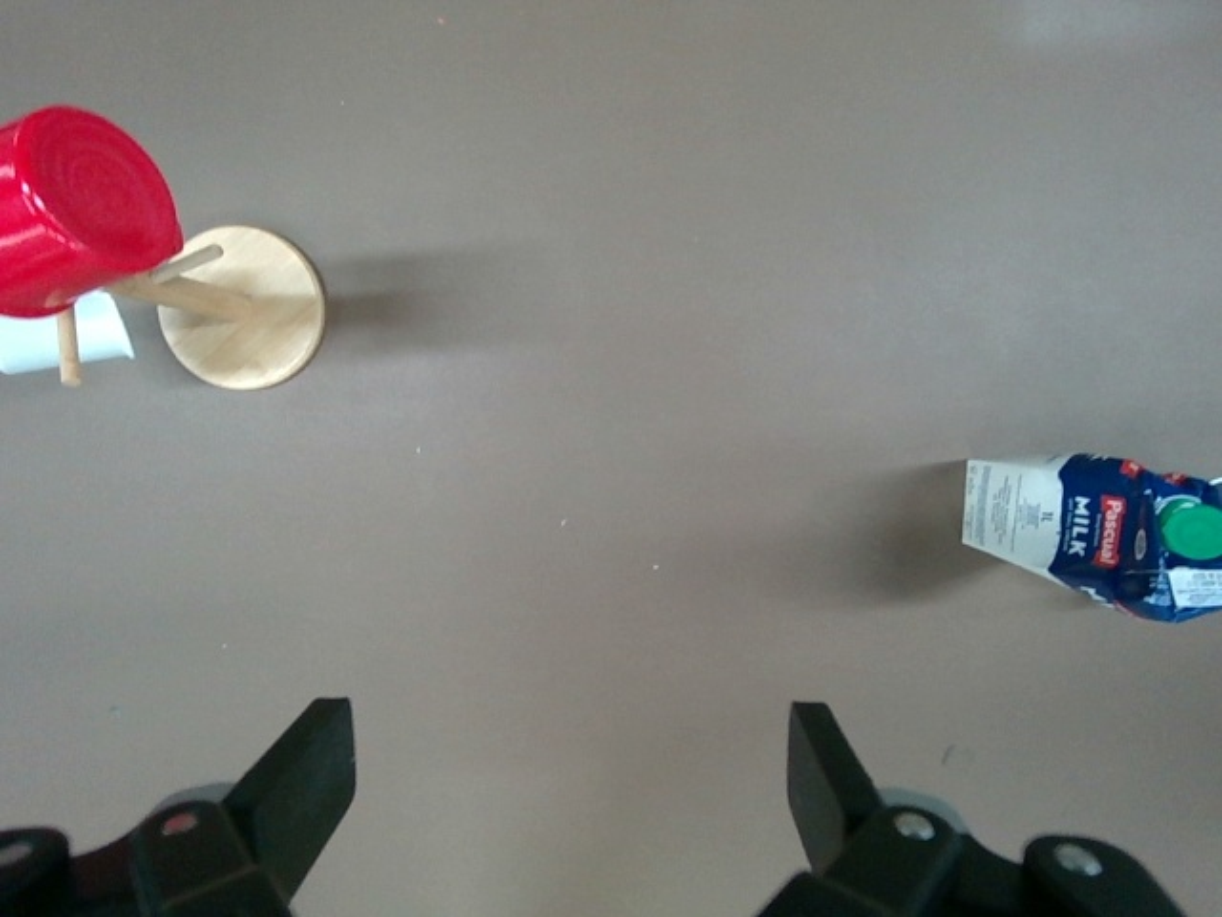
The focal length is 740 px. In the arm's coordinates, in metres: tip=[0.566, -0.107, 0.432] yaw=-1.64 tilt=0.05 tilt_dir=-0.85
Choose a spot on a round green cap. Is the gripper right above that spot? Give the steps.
Round green cap: at (1190, 524)
Going straight down, the gripper lands at: (588, 514)
Gap right in the image ≈ 0.346 m
Gap up in the image ≈ 0.008 m
Image right, in the arm's axes = (cos(yaw), sin(yaw)) = (cos(-1.64), sin(-1.64)) = (-0.069, -0.998)
Image up, in the arm's axes = (-sin(yaw), cos(yaw)) = (0.998, -0.069)
Move = gap right · image right + gap up · image up = 0.346 · (-0.069, -0.998) + 0.008 · (0.998, -0.069) = (-0.016, -0.346) m
Goal = tip + move = (0.566, -0.107) + (-0.016, -0.346) = (0.550, -0.453) m
Distance to move = √((-0.016)² + (-0.346)²) = 0.346 m
Lined up (within 0.02 m)? 0.346 ≥ 0.02, so no
